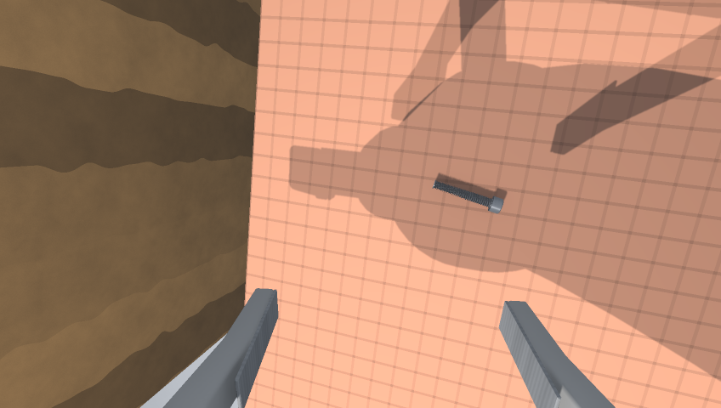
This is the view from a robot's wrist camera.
Compare the spot at (88,76) with the spot at (329,5): which one is closer to the camera?
the spot at (329,5)
Camera-to-bolt seen at (474,197) range?
21.2 cm
What is the distance between the camera and the spot at (551,252)?
21.3 cm
does the camera sit more than 30 cm from the spot at (124,99)
(Y/N)
Y
At what distance from the camera does the spot at (681,61) appear?
18.3 cm
